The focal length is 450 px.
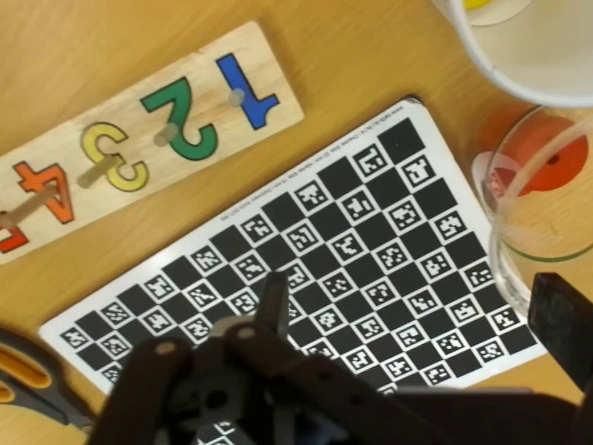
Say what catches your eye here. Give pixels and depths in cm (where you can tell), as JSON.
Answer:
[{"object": "orange block", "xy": [561, 157], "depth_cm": 22.3}, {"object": "yellow block", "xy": [476, 3]}]

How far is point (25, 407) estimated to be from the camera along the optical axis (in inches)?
14.35

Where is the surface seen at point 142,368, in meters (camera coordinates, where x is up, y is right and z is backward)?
(-0.032, -0.034, -0.102)

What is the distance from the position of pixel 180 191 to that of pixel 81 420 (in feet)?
0.73

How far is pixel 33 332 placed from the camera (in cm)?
33.6

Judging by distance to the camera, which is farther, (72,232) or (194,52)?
(72,232)

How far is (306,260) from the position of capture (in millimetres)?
283

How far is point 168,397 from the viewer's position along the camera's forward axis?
94 millimetres

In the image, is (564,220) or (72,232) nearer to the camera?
(564,220)

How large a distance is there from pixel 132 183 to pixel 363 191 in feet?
0.43

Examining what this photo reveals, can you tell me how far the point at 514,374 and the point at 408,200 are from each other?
0.17 meters

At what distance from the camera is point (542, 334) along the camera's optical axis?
14.7cm

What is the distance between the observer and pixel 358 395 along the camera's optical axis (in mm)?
85

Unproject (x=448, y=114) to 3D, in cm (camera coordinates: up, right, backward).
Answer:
(5.9, 8.3, -24.4)

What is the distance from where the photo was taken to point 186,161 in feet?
0.83

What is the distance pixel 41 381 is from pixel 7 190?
0.16 m

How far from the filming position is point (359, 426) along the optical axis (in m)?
0.08

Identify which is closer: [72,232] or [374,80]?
[374,80]
